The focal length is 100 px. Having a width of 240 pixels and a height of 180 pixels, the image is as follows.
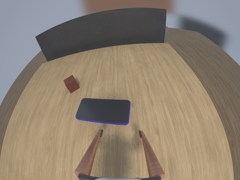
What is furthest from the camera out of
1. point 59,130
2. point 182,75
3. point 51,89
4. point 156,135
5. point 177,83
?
point 51,89

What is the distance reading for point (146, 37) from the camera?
58.9 cm

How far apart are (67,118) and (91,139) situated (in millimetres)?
109

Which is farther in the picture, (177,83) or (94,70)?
(94,70)

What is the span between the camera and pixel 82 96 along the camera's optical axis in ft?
1.058

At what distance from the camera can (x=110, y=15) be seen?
474 millimetres

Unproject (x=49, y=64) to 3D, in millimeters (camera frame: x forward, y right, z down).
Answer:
(545, -479, -176)

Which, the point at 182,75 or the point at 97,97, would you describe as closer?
the point at 97,97

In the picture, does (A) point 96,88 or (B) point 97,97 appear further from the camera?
(A) point 96,88

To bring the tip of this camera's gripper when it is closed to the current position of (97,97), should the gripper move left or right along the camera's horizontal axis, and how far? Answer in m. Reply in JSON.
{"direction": "left", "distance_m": 0.075}

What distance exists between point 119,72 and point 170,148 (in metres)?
0.307

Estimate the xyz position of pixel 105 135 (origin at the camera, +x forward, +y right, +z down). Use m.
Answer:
(0.230, -0.036, 0.114)

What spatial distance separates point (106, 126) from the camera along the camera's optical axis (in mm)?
246

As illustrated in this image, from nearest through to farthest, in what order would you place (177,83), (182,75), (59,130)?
1. (59,130)
2. (177,83)
3. (182,75)

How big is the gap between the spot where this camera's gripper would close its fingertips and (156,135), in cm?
10.0

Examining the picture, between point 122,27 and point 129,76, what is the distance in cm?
38.6

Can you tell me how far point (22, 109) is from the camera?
0.309 m

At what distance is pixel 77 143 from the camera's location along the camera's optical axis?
219 mm

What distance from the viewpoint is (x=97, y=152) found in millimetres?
202

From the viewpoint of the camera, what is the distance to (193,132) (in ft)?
0.645

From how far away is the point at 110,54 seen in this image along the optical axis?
491mm

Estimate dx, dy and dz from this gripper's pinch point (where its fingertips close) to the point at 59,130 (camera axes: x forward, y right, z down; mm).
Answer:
(68, -185, 46)

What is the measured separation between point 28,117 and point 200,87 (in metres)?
0.698

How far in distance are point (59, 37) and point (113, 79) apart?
55.4 cm

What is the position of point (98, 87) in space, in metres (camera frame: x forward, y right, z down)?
(0.341, -0.076, -0.009)

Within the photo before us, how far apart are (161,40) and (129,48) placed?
0.922 ft

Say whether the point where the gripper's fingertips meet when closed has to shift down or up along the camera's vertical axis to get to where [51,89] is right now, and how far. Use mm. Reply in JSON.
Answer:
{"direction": "up", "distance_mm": 80}
